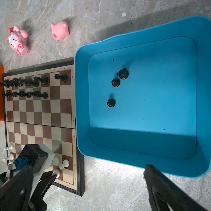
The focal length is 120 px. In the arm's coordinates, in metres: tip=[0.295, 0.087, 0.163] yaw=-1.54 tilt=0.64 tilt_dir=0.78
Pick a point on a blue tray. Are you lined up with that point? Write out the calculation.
Blue tray: at (206, 91)
Going straight down, the gripper lands at: (122, 130)
Offset right in the image ≈ 0.109 m
Offset up in the image ≈ 0.063 m
Image right, in the arm's axes = (cos(yaw), sin(yaw)) = (cos(-1.54), sin(-1.54)) = (0.031, -1.000)
Image up, in the arm's axes = (-sin(yaw), cos(yaw)) = (1.000, 0.031)
Move = offset right * image right + offset up * image up = 0.109 * (0.031, -1.000) + 0.063 * (1.000, 0.031) = (0.066, -0.107) m
New position = tip + move = (0.295, 0.087) + (0.066, -0.107) = (0.361, -0.020) m
Length of the move = sqrt(0.066^2 + (-0.107)^2) = 0.126 m
Lined up (within 0.02 m)? 0.126 >= 0.02, so no
